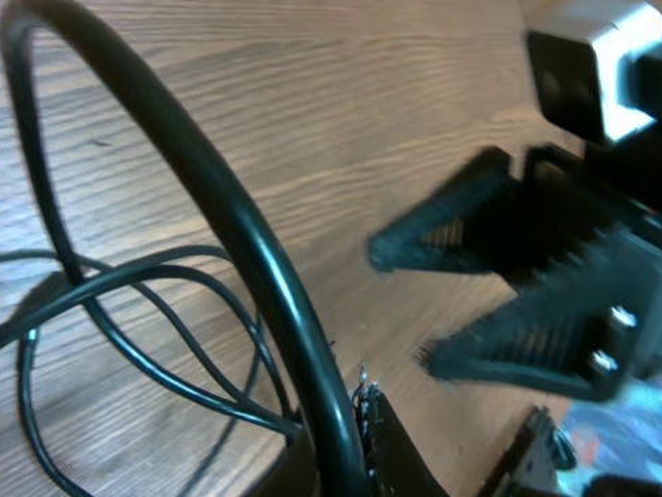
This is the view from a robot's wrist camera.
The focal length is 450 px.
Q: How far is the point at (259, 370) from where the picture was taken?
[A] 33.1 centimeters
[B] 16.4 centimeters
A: A
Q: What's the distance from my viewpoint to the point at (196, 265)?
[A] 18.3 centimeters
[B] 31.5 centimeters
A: B
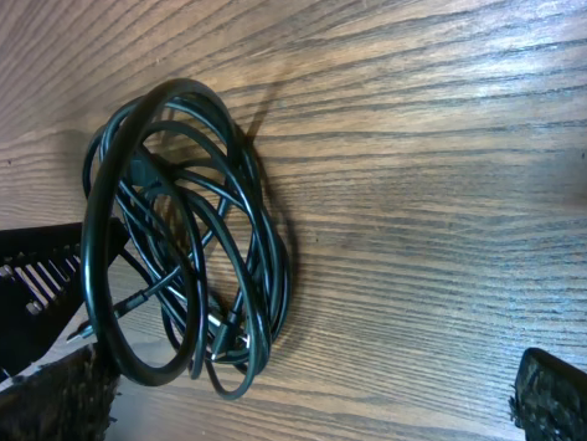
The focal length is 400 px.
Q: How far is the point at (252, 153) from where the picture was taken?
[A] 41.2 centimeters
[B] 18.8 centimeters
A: B
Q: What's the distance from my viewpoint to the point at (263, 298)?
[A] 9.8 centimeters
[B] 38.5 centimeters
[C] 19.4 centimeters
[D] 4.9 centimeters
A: C
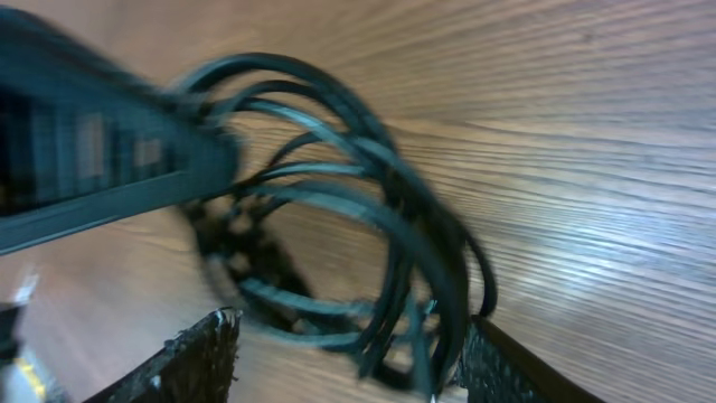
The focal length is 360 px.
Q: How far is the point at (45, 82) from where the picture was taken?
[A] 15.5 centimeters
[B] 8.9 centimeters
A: B
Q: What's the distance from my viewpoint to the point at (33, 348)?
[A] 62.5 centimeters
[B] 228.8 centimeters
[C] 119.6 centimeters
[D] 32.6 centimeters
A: A
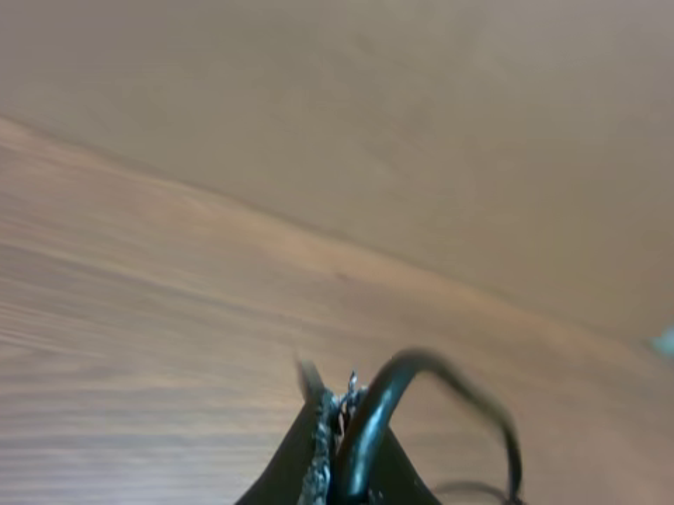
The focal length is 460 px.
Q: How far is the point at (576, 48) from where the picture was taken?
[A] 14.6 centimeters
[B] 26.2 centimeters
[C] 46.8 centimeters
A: C
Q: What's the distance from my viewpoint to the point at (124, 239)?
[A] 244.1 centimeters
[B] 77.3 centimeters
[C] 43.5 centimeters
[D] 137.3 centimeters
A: C
